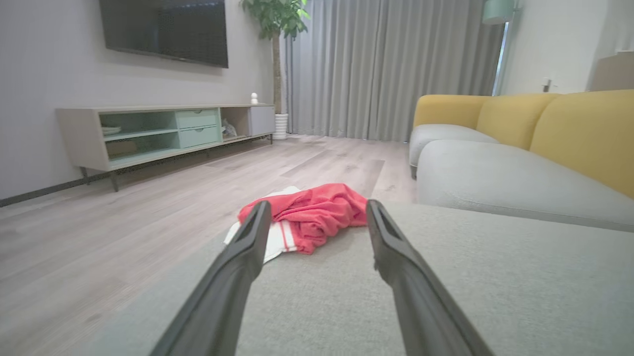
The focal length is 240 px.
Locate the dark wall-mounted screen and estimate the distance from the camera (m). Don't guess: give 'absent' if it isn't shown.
<163, 30>, 1.82m

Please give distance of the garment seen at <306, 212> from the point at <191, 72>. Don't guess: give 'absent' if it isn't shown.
2.50m

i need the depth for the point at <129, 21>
1.59m

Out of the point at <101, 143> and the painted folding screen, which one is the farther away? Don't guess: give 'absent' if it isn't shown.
absent

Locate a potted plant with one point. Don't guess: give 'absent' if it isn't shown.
<275, 19>

